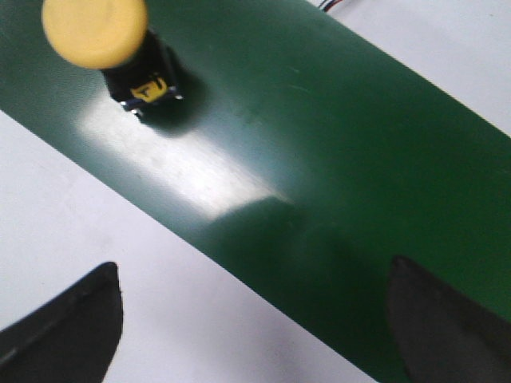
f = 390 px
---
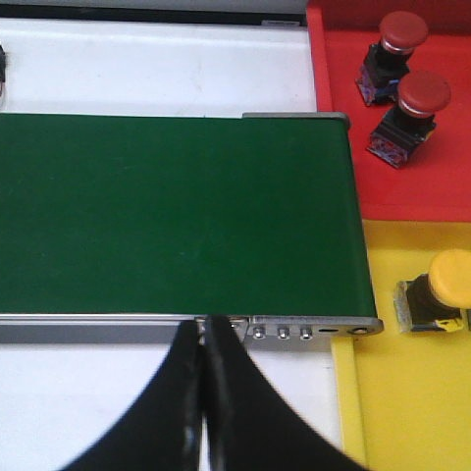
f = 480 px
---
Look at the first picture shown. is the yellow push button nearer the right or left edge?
Left.
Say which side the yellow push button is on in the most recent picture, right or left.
Right.
